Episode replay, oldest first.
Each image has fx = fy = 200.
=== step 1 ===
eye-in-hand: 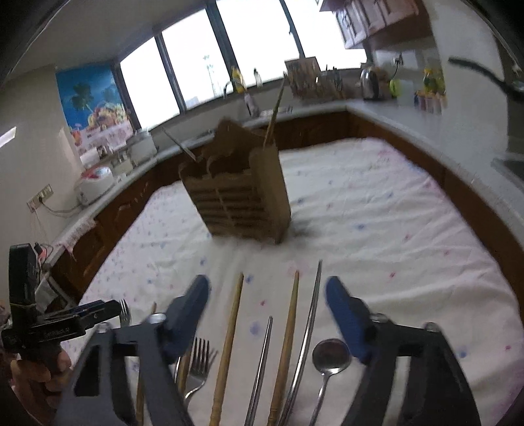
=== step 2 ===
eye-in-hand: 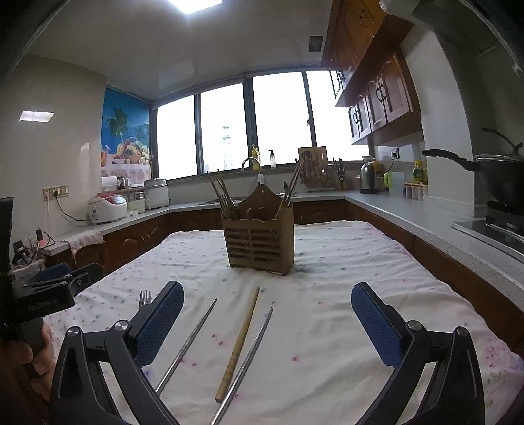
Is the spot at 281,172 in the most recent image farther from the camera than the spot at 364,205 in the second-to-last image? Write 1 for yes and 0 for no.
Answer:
1
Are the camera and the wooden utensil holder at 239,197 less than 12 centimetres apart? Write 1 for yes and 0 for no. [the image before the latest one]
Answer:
0
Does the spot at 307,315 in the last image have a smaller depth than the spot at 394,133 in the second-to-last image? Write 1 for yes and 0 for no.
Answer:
1
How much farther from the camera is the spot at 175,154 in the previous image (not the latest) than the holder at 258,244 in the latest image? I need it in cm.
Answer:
90.7
